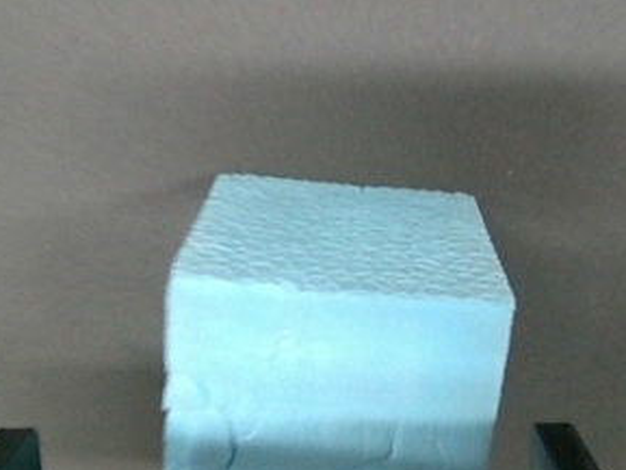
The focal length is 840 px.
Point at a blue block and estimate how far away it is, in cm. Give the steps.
Location: (338, 315)
Endpoints: (167, 372), (497, 400)
Span in the image = √((497 - 167)² + (400 - 372)²) = 331 px
True span ≈ 5.0 cm
Depth = focal length × true span / span in the image = 840 × 5.0 / 331 = 12.7 cm
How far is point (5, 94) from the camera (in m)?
0.179
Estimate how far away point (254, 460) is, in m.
0.130
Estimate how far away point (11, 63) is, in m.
0.177
